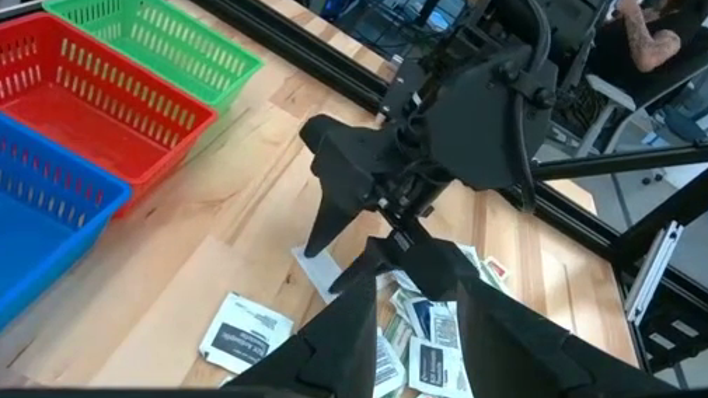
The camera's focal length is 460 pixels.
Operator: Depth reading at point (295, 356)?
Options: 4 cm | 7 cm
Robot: 7 cm
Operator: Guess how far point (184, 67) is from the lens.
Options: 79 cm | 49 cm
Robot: 49 cm
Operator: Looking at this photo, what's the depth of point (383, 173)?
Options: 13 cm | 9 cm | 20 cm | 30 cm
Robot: 30 cm
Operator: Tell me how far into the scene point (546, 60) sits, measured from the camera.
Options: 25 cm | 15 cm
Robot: 25 cm
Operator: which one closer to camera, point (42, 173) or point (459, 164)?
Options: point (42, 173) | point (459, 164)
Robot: point (459, 164)
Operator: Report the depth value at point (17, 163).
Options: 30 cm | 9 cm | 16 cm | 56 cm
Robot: 30 cm
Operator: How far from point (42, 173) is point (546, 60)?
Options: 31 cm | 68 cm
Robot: 31 cm
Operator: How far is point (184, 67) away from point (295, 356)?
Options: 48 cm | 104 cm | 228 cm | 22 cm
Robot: 48 cm
